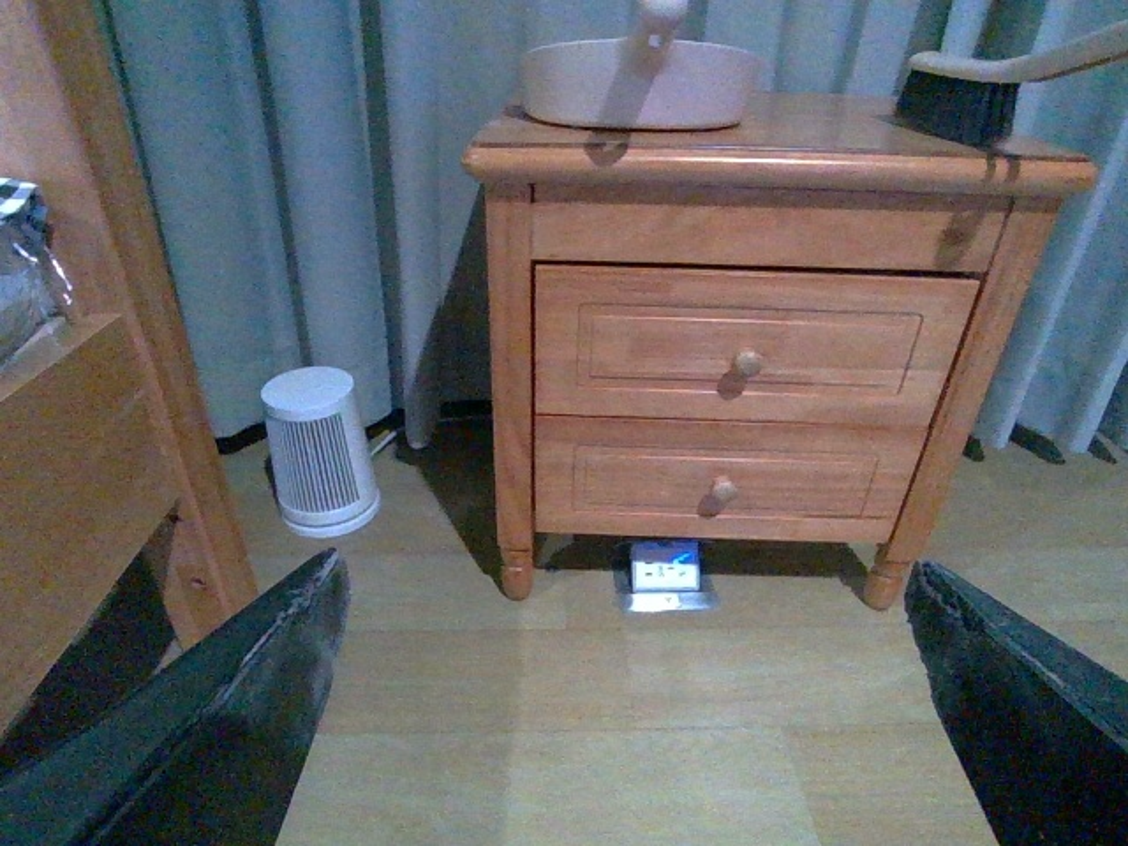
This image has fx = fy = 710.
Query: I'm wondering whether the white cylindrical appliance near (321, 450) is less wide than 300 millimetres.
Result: yes
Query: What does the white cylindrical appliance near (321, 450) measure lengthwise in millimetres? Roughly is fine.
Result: approximately 219 millimetres
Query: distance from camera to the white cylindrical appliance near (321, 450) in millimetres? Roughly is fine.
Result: approximately 855 millimetres
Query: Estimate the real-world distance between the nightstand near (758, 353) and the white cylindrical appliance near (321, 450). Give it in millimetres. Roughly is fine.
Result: approximately 530 millimetres
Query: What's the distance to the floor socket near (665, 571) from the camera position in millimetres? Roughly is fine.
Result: approximately 793 millimetres
